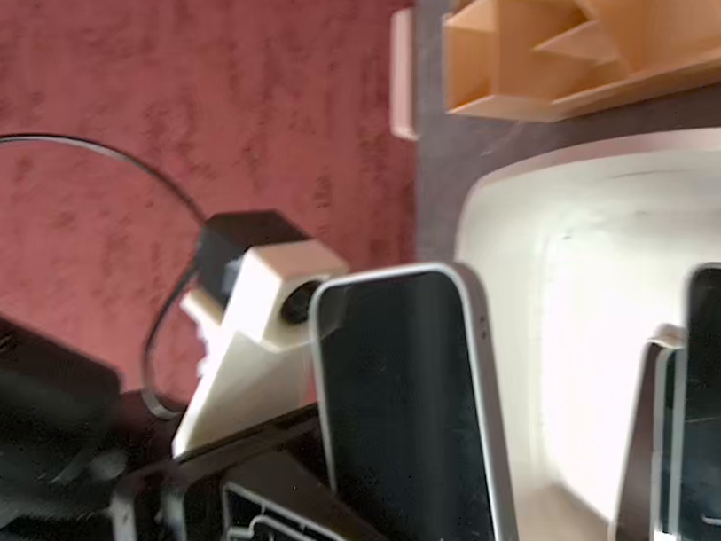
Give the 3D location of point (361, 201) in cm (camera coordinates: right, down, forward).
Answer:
(1.0, -9.0, 88.0)

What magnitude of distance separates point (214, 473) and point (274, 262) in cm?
7.2

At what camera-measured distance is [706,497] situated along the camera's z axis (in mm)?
269

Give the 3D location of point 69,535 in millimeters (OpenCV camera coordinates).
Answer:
(-119, 109, 314)

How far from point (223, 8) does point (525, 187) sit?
56.4 cm

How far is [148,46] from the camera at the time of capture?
2.681 feet

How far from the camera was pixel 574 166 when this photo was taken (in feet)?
1.062

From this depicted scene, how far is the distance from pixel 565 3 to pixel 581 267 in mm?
178

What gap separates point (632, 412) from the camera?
0.377m

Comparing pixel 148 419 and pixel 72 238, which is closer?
pixel 148 419

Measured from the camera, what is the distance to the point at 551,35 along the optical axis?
1.238ft

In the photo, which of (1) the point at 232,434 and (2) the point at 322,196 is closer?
(1) the point at 232,434

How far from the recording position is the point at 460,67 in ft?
1.485

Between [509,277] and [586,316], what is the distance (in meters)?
0.073

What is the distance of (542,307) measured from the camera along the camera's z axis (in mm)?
481

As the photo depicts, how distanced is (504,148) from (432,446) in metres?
0.420

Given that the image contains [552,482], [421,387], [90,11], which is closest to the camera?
[421,387]

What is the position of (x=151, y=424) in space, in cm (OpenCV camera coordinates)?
(-8.6, 6.4, 30.6)

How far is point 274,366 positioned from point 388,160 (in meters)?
0.661

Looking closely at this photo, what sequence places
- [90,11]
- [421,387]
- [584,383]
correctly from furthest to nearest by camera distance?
[90,11], [584,383], [421,387]

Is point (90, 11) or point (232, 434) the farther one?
point (90, 11)

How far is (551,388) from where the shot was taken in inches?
18.98

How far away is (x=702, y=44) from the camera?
0.897 feet
